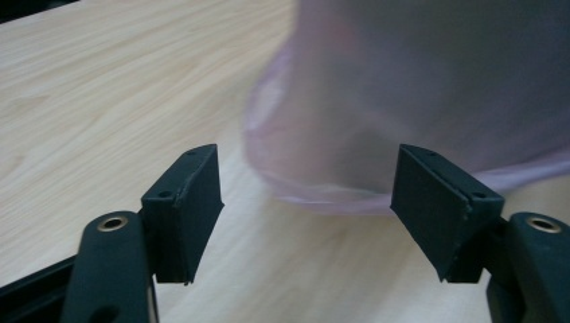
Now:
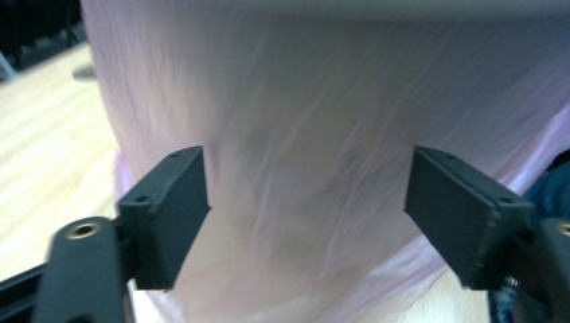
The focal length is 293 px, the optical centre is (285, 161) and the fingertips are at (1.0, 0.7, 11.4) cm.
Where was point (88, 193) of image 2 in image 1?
[200, 75]
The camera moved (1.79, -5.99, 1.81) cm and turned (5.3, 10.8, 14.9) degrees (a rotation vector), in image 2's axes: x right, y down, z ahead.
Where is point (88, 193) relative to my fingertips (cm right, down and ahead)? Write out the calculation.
In image 1: (200, 75)
Lens distortion: small
Corrected for the turn = (200, 75) rotated by (-5.3, -10.8, -14.9) degrees = (121, 131)
Disparity in y = 131 - 193 = -62 px
Pixels from centre = 131 - 161 = -30 px
Depth = (focal length × move down - pixels from centre × move ahead) / disparity = (293 × (-5.99) - (-30) × 1.81) / (-62) = (-1755.07 - (-54.3)) / (-62) = -1700.77 / (-62) = 27.4 cm
Right of the camera ≈ -18.7 cm
Down from the camera ≈ 3.0 cm
Offset = (right, down, depth) - fingertips = (-18.7, 3.0, 27.4) - (1.0, 0.7, 11.4) = (-19.7, 2.3, 16.0) cm
Between the fingers? no
